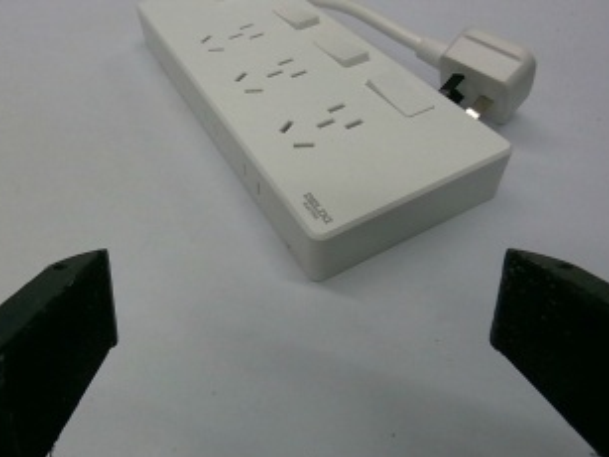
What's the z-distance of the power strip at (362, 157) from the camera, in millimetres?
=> It's roughly 159 mm from the lens.
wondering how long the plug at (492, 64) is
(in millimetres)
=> Maybe 39 mm.
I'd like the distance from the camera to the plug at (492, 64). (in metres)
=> 0.176 m, roughly.
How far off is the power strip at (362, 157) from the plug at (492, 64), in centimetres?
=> Best guess: 7.3 cm.
